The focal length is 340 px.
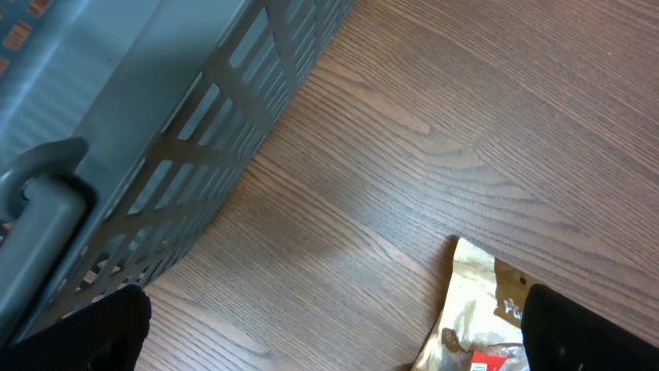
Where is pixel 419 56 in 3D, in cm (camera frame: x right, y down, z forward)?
(9.0, -13.5, 34.5)

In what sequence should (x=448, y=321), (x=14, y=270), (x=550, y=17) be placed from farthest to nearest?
(x=550, y=17) > (x=448, y=321) > (x=14, y=270)

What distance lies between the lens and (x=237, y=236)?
342 millimetres

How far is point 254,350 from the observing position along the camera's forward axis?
13.39 inches

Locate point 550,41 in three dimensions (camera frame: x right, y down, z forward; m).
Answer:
(0.227, -0.151, 0.345)

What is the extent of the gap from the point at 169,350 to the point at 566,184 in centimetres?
44.3

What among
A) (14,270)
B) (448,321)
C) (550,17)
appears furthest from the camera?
(550,17)

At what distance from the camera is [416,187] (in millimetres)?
342

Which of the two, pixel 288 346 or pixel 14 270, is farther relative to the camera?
pixel 288 346

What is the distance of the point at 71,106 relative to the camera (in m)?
0.334

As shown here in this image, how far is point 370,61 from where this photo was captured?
346 millimetres

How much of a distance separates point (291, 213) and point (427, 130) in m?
0.163

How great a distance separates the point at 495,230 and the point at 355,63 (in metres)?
0.224

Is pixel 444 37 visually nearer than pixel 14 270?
No

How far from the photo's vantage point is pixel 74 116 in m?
0.336

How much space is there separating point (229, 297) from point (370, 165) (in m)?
0.197

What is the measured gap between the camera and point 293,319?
0.340 metres

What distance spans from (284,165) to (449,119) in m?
0.176

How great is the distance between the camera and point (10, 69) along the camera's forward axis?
32.3 centimetres

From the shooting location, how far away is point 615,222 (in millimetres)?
340

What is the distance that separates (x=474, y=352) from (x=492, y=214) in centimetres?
13.4

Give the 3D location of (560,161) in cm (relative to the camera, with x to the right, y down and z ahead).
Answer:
(23.6, -2.6, 34.2)
